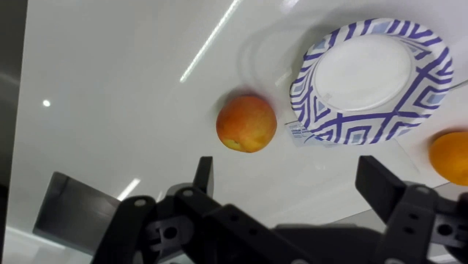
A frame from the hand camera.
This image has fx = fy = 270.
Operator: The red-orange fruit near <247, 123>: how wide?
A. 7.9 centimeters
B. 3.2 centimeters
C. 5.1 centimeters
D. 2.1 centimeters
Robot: A.
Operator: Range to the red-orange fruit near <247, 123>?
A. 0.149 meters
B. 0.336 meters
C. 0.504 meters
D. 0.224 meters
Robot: B.
